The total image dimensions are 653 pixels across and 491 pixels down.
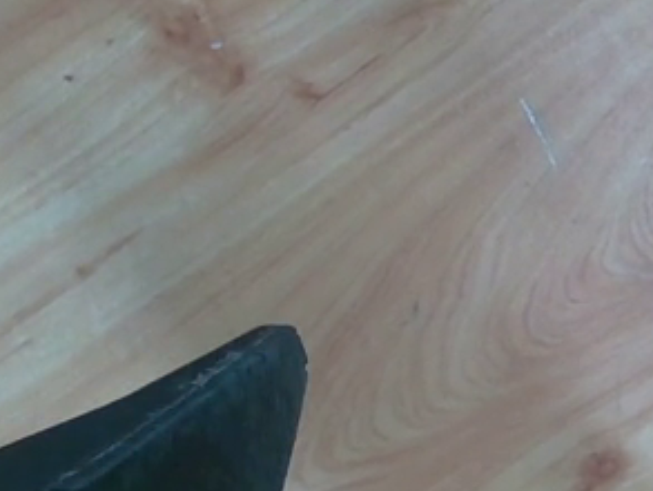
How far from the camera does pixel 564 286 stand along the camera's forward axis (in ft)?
0.924

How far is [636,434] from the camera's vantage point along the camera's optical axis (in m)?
0.286

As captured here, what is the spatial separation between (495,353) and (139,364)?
3.88 inches

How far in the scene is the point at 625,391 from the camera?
0.284 meters

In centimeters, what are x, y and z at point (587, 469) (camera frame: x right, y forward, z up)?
(7.9, 28.7, -6.9)

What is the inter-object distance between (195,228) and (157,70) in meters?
0.043

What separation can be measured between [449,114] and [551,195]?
0.038 metres

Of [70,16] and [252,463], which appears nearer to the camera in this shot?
[252,463]

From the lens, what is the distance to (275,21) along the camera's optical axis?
275mm

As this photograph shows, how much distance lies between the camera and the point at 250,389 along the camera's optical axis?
0.135m

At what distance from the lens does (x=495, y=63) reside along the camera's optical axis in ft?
0.904

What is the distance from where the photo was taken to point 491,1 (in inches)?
10.77

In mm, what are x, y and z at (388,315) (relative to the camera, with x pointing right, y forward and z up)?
(19, 283, -20)

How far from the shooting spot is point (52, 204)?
280 millimetres

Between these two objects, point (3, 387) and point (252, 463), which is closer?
point (252, 463)

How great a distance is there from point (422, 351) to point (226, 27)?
0.105m

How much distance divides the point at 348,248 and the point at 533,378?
0.067 m

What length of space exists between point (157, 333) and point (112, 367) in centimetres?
1.5

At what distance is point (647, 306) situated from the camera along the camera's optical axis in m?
0.282

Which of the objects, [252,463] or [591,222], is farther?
[591,222]

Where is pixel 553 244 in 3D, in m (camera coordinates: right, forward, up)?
(0.067, 0.280, 0.000)
